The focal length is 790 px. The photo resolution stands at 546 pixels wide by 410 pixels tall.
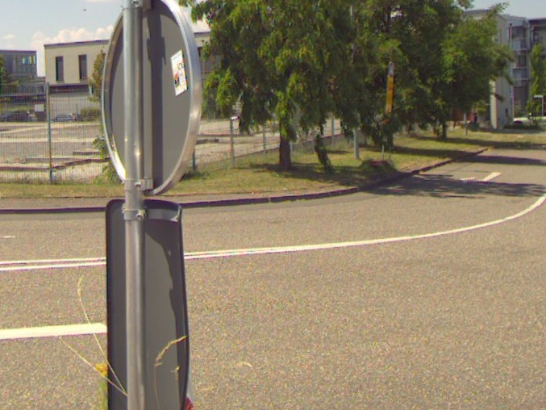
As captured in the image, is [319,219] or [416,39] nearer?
[319,219]

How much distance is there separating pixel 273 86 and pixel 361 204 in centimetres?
615

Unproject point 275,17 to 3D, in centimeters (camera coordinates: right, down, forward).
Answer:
(6, -420, 1861)

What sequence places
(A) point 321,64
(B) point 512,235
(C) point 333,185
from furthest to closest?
(A) point 321,64 > (C) point 333,185 > (B) point 512,235

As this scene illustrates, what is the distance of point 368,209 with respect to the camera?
13031mm

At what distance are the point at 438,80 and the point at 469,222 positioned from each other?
19.8m

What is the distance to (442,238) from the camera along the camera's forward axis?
10.3m

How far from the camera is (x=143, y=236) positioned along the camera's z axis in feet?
30.0

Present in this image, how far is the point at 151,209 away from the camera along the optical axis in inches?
491

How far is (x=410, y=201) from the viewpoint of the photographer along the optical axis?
48.7 ft

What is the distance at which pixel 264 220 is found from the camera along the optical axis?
36.7 ft

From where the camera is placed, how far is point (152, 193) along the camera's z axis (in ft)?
44.9

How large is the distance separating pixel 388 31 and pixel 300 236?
23667mm

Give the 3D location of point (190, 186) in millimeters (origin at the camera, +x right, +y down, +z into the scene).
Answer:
(-1549, -334, 15038)

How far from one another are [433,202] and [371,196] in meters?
1.27

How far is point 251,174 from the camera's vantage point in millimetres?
17233

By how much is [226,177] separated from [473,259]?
819 centimetres

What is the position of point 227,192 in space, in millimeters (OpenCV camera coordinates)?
(-855, -215, 14589)

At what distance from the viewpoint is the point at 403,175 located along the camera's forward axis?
21.0 metres

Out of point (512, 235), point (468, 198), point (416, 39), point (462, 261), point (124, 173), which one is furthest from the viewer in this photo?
point (416, 39)

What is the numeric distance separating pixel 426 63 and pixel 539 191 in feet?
45.5

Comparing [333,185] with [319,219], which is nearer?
[319,219]

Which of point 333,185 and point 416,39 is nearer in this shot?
point 333,185
